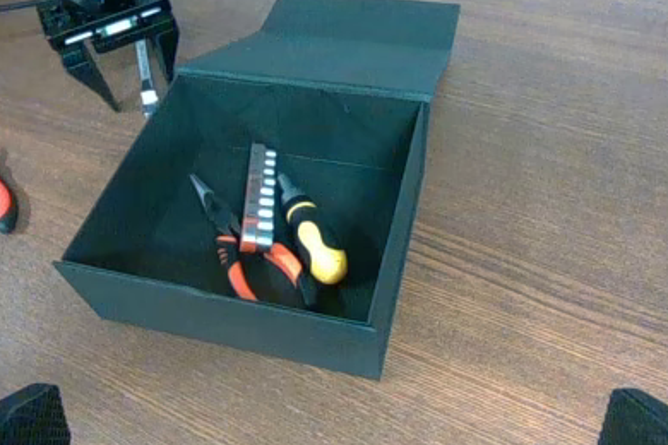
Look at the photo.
gripper advance to level with the screwdriver near (324,257): 266 mm
left or right the dark green box near (316,88): Left
the screwdriver near (324,257) offset left or right: 7 mm to the left
